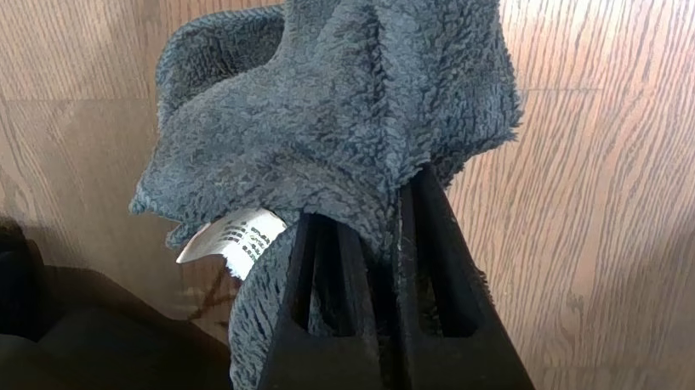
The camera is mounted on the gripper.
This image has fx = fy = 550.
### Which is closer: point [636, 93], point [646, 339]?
Point [636, 93]

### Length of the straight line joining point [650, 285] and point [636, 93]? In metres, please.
0.208 m

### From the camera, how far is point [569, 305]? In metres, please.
0.564 m

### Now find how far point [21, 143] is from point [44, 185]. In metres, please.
0.044 m

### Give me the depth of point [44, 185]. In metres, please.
0.495 m

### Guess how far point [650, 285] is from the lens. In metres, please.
0.555 m

